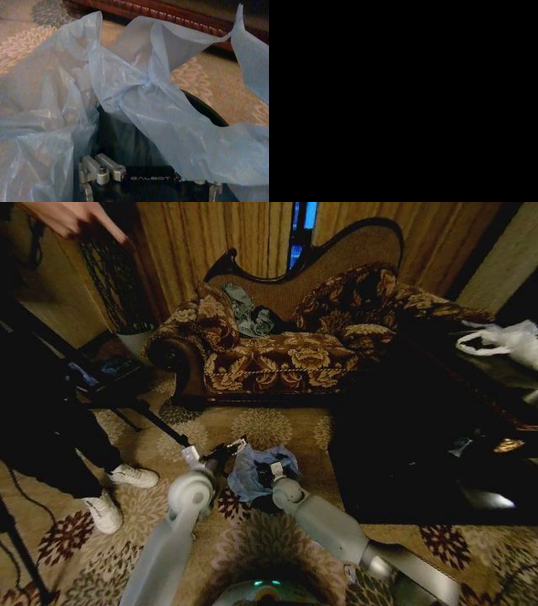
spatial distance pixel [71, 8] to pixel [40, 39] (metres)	0.23
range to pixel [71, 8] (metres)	0.82
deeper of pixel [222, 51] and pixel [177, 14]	pixel [222, 51]
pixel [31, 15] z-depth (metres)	0.80
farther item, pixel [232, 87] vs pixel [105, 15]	pixel [105, 15]
